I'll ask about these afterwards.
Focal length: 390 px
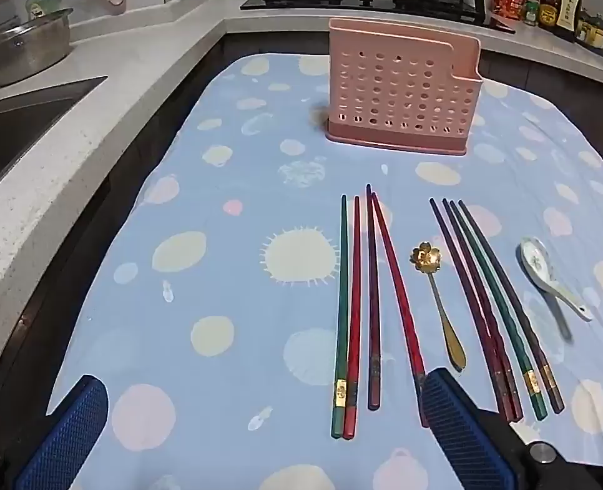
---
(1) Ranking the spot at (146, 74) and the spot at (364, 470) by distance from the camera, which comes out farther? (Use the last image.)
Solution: The spot at (146, 74)
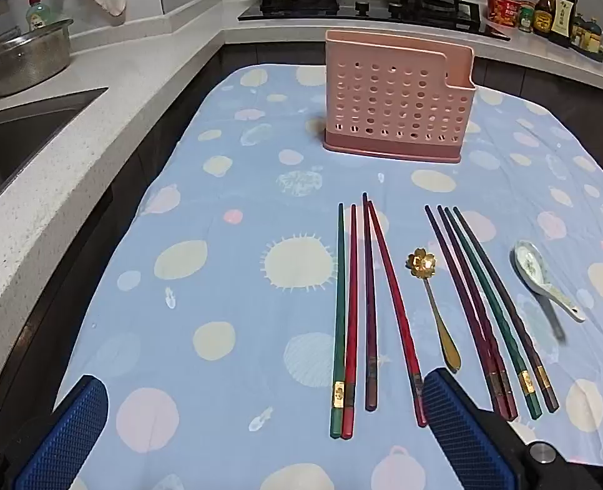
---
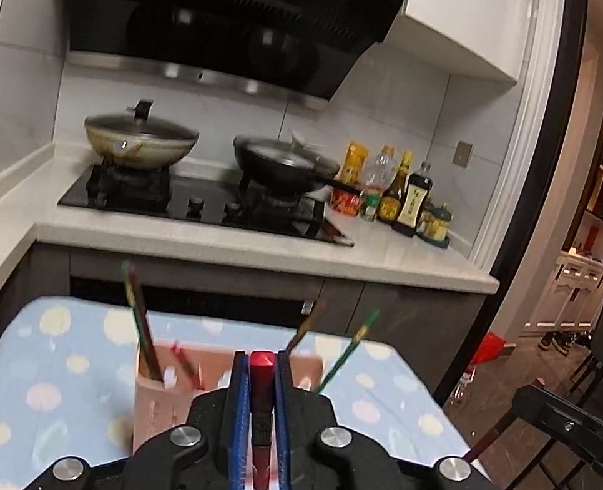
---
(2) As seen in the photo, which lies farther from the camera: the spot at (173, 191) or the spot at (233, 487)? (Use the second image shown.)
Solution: The spot at (173, 191)
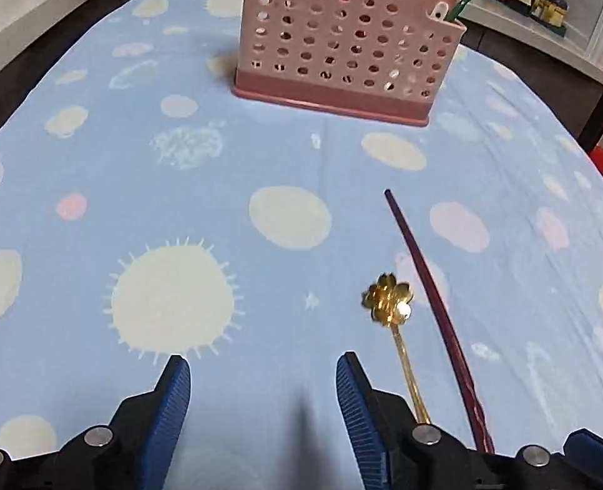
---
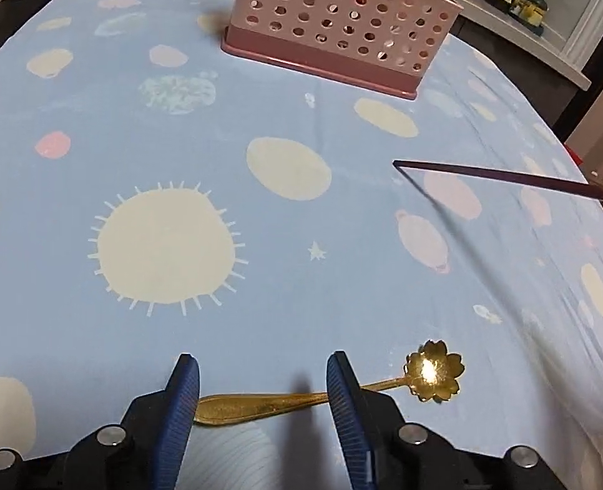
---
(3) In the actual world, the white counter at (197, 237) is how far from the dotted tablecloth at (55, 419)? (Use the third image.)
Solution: Roughly 51.0 cm
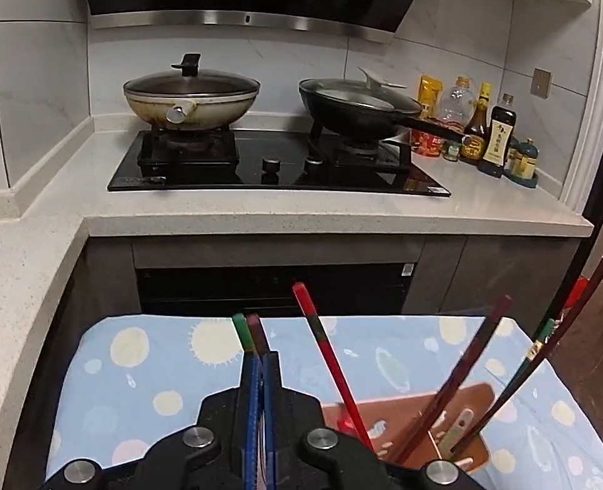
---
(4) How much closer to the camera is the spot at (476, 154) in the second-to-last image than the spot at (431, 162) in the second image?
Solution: 15.7 cm
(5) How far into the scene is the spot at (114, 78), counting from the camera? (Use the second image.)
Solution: Roughly 57.5 cm
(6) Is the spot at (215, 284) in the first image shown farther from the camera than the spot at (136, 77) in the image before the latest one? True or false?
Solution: True
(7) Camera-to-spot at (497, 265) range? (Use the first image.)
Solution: Roughly 32.2 cm
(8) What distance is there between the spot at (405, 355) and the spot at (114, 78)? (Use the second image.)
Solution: Roughly 63.0 cm
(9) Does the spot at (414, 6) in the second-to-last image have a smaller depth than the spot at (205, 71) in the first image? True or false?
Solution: True
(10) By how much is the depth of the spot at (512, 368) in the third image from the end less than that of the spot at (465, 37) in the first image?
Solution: 20.7 cm
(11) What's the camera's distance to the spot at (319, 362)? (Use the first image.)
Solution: Roughly 25.9 cm
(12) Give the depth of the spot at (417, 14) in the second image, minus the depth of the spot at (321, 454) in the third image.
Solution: 86.7 cm
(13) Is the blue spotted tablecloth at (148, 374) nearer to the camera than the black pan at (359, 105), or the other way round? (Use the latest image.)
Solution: The blue spotted tablecloth
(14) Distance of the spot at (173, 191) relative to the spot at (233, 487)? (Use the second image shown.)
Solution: Roughly 30.6 cm
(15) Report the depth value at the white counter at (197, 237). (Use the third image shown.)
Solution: Roughly 79.4 cm
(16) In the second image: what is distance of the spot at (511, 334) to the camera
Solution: Roughly 27.7 cm
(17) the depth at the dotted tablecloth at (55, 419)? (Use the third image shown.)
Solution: Roughly 33.2 cm
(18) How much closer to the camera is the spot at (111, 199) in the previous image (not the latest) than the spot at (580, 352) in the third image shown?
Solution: 281.2 cm
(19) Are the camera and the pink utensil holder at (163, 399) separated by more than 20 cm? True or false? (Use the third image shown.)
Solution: True
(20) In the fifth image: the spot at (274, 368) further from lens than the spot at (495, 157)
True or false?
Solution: False
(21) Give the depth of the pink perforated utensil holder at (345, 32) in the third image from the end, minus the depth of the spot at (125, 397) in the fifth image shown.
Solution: 14.8 cm
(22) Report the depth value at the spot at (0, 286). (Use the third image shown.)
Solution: Roughly 46.5 cm
